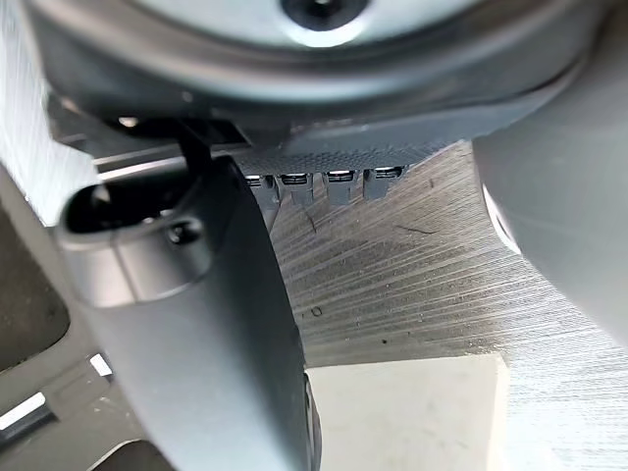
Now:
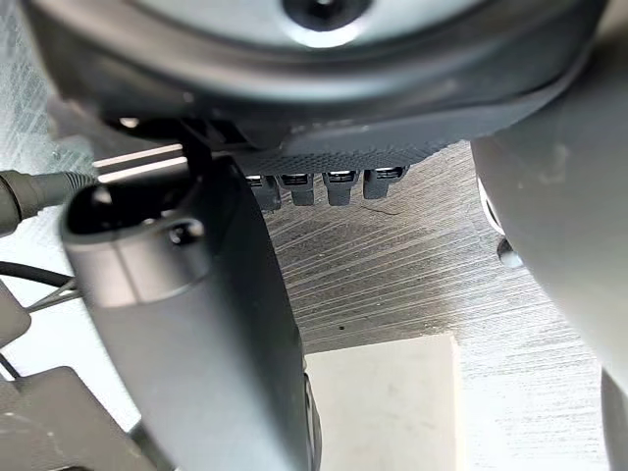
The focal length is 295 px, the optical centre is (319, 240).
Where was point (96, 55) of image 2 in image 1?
on the gripper
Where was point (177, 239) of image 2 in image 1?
on the gripper
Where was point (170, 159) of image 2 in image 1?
moved
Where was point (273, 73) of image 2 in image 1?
on the gripper
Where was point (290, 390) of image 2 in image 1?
on the gripper
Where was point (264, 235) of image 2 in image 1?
on the gripper
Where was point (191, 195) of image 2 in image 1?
on the gripper
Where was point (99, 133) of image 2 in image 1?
on the gripper
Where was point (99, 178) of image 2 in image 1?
on the gripper
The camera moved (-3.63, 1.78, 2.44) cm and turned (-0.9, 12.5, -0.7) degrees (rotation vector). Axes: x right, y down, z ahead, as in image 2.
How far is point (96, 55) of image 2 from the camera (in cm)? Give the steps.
Match in image 1: it moves with the camera, so can't triangulate
Depth ~ 4.2 cm
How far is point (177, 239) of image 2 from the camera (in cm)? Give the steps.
Match in image 1: it moves with the camera, so can't triangulate
Depth ~ 4.8 cm
